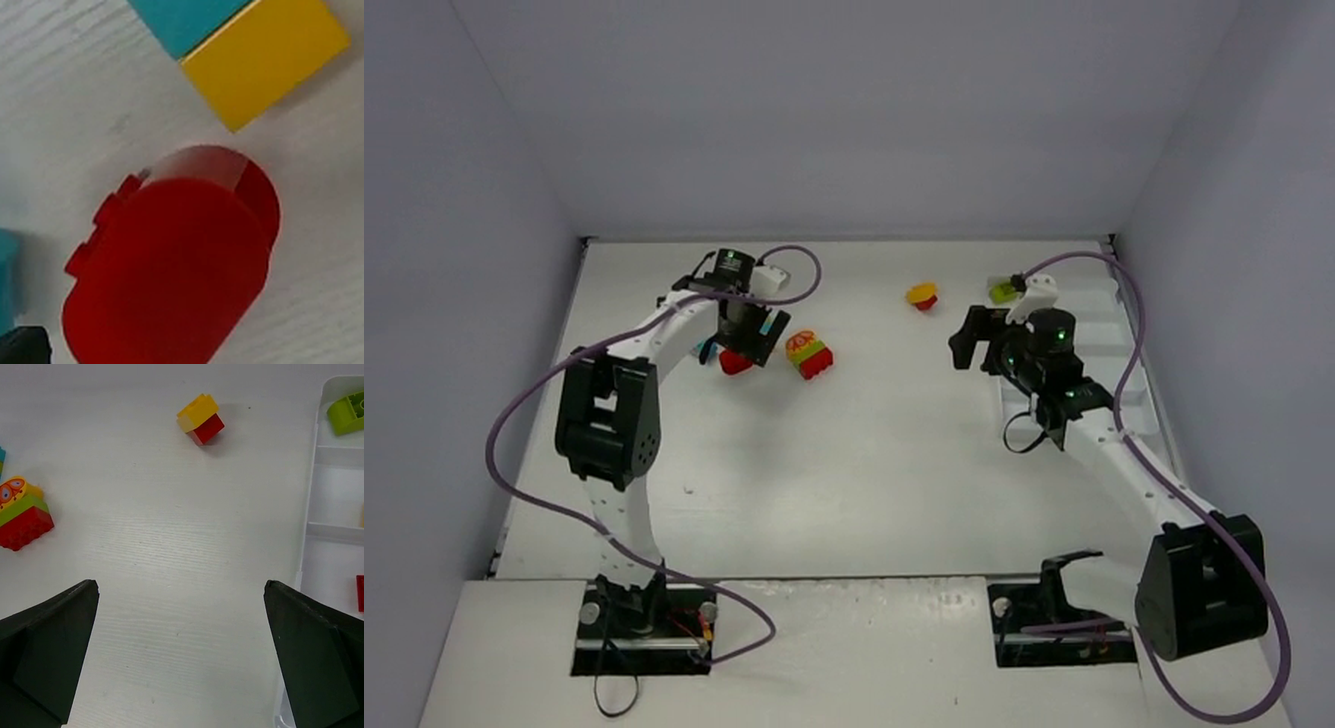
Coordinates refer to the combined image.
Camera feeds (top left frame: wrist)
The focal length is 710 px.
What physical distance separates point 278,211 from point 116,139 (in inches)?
1.85

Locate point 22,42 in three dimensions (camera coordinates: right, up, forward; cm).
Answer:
(-4.0, 3.5, 19.0)

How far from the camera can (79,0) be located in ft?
0.604

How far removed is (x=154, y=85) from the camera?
0.611 feet

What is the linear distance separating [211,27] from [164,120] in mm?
44

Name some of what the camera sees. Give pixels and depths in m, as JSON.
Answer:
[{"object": "red rounded lego", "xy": [172, 269], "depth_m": 0.164}]

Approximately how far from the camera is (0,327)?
0.190m

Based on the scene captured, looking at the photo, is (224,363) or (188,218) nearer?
(188,218)

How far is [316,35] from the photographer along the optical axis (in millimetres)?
143

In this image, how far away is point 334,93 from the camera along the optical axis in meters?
0.177

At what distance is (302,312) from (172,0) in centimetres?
9.4

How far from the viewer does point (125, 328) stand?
0.171 metres

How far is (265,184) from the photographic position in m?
0.182

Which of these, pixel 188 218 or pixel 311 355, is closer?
pixel 188 218

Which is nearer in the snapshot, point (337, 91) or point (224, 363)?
point (337, 91)

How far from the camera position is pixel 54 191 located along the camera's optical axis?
0.201 metres

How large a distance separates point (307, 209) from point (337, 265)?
0.059 ft

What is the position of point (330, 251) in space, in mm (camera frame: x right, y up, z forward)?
(41, -19, 189)
